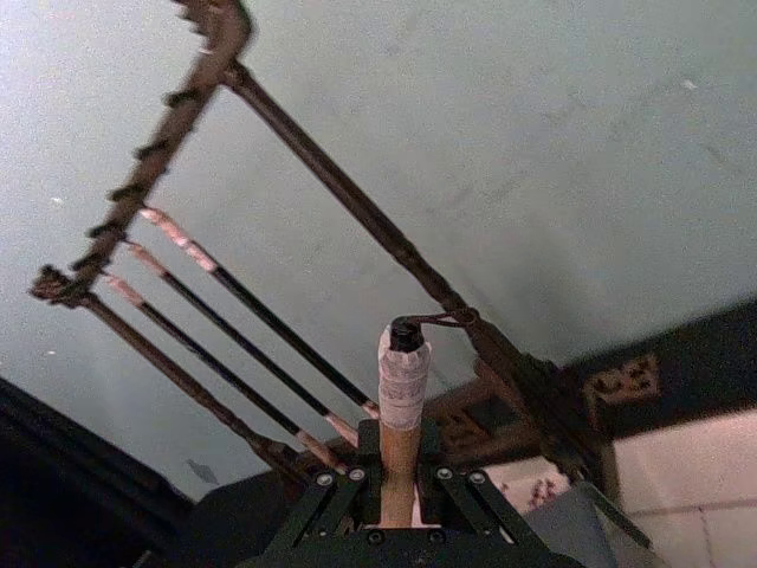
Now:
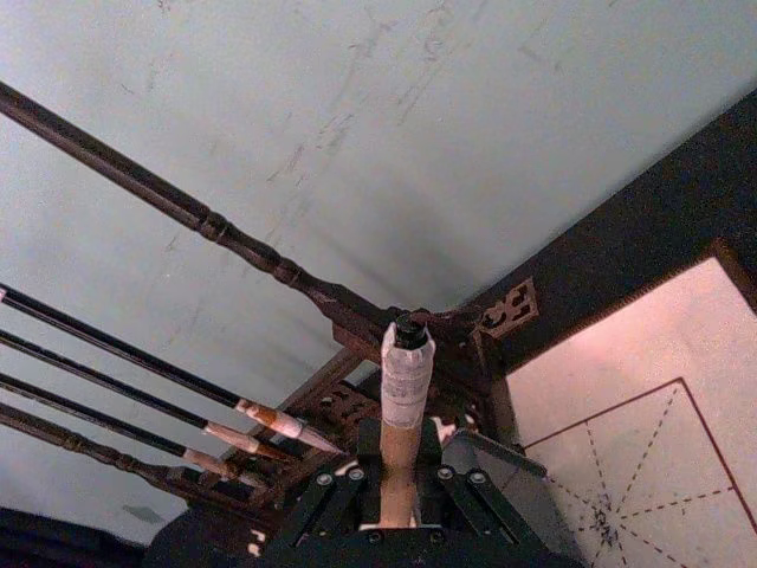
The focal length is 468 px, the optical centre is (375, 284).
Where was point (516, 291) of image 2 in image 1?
[636, 364]
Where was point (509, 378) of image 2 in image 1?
[616, 444]
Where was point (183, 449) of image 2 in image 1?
[297, 429]
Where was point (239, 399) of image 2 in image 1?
[366, 400]
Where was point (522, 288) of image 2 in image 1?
[643, 363]
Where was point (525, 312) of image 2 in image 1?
[644, 387]
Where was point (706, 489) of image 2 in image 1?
out of view
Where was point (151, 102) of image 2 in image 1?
[351, 126]
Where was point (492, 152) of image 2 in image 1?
[647, 231]
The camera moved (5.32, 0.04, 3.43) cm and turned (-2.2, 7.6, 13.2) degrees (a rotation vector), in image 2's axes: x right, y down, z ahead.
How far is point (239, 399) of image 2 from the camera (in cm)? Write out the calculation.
In image 1: (366, 400)
Lens distortion: small
With the camera's turn undone = (366, 400) rotated by (2.2, -7.6, -13.2) degrees = (329, 388)
Shift in x = 329 - 239 = 90 px
Pixels from centre = 329 - 375 = -46 px
Depth = (focal length * move right - pixels from centre * move ahead) / shift = (468 * 5.32 - (-46) * 3.43) / 90 = (2489.76 - (-157.78)) / 90 = 2647.54 / 90 = 29.4 cm
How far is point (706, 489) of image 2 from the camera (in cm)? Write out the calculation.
In image 1: out of view, so can't triangulate
Depth by eye ≈ 18.1 cm
